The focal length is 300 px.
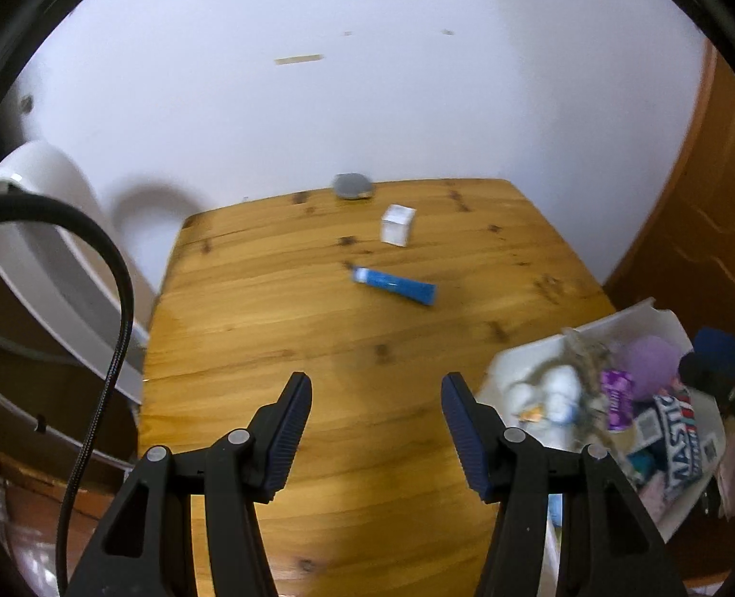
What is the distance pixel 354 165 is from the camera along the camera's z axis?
0.48 meters

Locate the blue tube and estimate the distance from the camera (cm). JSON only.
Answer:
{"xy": [395, 283], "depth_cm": 34.1}

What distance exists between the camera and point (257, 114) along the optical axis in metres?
0.36

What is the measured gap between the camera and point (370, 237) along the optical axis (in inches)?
16.26

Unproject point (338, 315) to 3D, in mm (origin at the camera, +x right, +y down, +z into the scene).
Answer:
(-32, 19, 328)

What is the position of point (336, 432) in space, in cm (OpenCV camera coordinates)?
(-2.9, 12.0, 24.5)

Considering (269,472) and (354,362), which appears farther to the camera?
(354,362)

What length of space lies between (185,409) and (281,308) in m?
0.16

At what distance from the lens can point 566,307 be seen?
34.0 centimetres

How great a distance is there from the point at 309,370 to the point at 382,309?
107mm

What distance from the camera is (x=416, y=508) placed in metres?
0.20

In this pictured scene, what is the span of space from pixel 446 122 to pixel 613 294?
1238 millimetres

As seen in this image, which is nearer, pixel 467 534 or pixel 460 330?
pixel 467 534

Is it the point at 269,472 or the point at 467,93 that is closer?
the point at 269,472

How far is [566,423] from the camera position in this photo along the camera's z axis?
0.18m

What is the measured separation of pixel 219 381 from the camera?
27.1cm

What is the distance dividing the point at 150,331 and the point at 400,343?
31.4 centimetres

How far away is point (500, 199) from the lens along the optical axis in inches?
19.68

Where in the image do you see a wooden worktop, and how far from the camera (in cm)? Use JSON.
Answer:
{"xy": [258, 367], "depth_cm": 28.5}
